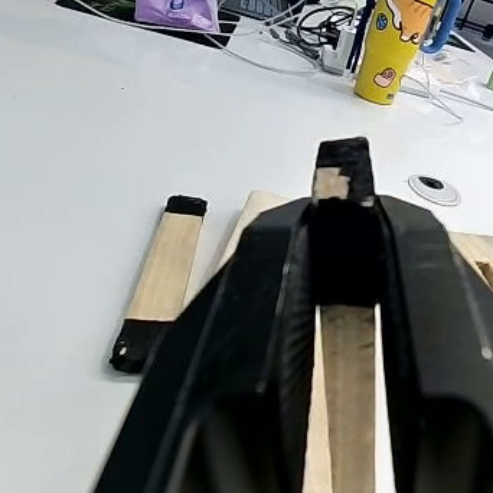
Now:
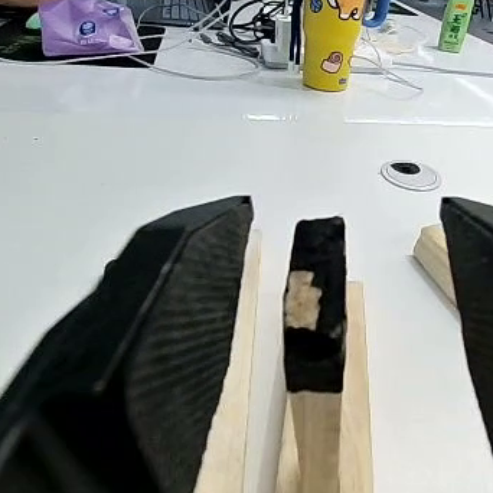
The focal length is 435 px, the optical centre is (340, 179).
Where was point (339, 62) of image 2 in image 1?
[391, 79]
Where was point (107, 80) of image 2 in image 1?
[184, 52]
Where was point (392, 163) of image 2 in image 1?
[420, 176]
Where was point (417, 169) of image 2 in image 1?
[441, 186]
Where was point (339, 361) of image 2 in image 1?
moved
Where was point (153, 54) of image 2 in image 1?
[227, 37]
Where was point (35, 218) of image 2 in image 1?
[115, 150]
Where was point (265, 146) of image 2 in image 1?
[311, 136]
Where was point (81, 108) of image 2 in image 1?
[160, 71]
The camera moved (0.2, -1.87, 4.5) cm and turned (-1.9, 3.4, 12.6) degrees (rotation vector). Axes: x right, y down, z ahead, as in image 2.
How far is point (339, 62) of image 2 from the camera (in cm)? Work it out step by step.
In image 1: (391, 79)
Lens distortion: small
Without the rotation = (391, 79) rotated by (1.9, -3.4, -12.6) degrees = (341, 58)
Shift in y = 58 - 62 = -4 px, too small to triangulate
Estimated depth ≈ 62.0 cm
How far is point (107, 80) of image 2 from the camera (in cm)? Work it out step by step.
In image 1: (184, 52)
Lens distortion: small
Without the rotation = (184, 52) rotated by (1.9, -3.4, -12.6) degrees = (126, 74)
Shift in x = 126 - 107 = 19 px
Pixels from centre = 126 - 340 = -214 px
Depth = (focal length · move right - pixels from centre · move ahead) / shift = (435 · 0.2 - (-214) · 4.5) / 19 = (87 - (-963)) / 19 = 1050 / 19 = 55.3 cm
